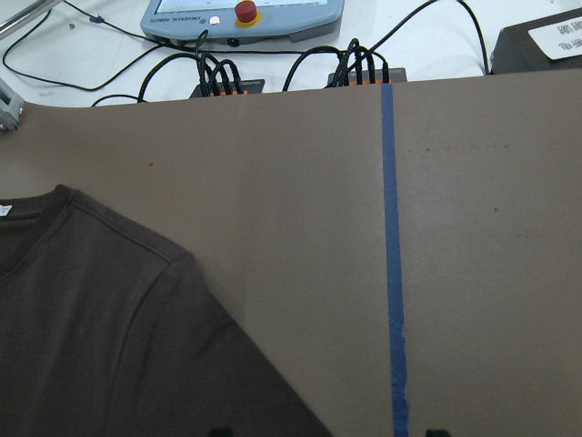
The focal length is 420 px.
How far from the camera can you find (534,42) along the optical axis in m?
0.433

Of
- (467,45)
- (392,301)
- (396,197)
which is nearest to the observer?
(392,301)

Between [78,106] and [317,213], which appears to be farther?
[78,106]

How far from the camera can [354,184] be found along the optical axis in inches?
13.55

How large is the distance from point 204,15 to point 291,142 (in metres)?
0.345

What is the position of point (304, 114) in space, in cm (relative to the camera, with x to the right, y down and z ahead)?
(1.1, -9.5, 38.8)

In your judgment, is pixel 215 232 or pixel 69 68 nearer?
pixel 215 232

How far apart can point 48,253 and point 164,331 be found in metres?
0.136

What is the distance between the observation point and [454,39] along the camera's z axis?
0.542 meters

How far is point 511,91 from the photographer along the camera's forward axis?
14.23 inches

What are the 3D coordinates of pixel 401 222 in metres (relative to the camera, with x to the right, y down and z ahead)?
(0.083, 0.004, 0.321)

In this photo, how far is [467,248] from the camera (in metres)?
0.303

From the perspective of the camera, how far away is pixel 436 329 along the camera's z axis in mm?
280

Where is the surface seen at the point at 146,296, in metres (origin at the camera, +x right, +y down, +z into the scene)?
(-0.112, 0.061, 0.325)

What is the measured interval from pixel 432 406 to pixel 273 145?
24.0 centimetres

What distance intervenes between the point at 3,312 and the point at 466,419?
354mm

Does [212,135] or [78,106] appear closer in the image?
[212,135]

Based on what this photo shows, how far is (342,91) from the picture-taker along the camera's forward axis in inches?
15.48

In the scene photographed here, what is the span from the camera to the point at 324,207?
339 mm

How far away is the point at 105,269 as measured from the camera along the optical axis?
1.125ft

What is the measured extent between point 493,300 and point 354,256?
0.098 metres

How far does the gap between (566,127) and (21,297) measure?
0.463 meters

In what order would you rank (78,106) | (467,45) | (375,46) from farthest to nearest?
(78,106), (467,45), (375,46)
